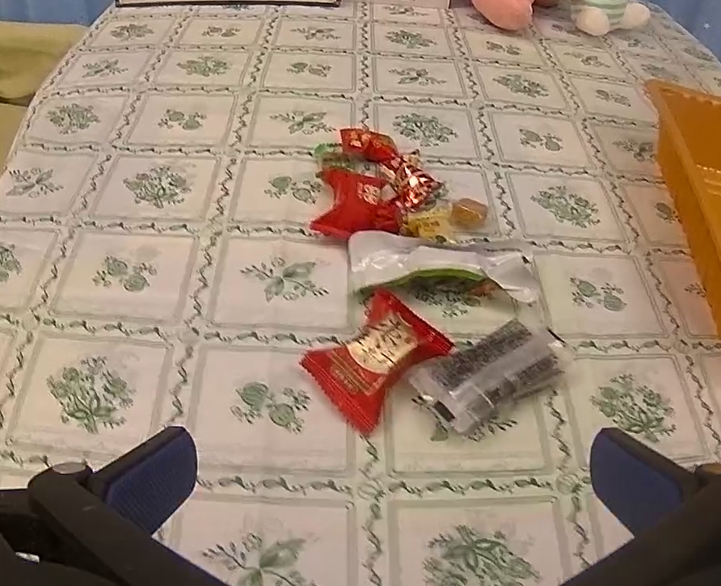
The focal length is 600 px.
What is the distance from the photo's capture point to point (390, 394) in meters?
0.322

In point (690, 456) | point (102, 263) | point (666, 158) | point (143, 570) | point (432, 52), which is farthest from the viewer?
point (432, 52)

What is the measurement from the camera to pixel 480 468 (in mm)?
295

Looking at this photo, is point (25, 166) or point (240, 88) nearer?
point (25, 166)

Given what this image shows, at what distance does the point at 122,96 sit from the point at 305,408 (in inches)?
14.01

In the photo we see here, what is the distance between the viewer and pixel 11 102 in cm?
111.4

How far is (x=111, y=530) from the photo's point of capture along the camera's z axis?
2.98 inches

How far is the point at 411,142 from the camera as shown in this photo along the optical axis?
481 millimetres

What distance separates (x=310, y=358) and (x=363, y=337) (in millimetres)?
30

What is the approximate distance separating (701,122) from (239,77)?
428mm

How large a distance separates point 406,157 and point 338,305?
0.454ft

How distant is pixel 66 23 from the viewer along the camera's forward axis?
1.042 metres

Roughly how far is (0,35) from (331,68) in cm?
93.0

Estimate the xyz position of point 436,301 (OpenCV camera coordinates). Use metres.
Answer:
(0.047, 0.005, 0.369)

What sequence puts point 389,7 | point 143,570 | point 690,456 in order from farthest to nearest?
point 389,7 > point 690,456 > point 143,570

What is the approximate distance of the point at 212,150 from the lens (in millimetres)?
456

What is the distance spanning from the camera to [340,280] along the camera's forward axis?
374 mm

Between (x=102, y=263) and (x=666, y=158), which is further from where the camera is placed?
(x=666, y=158)

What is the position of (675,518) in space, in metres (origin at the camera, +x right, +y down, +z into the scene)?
(0.045, 0.033, 0.074)

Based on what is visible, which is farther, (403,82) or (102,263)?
(403,82)

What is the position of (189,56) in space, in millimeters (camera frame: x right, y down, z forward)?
(-172, -234, 552)

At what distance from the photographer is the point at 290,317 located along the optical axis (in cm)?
35.3

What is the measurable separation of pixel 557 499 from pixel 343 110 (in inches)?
14.20
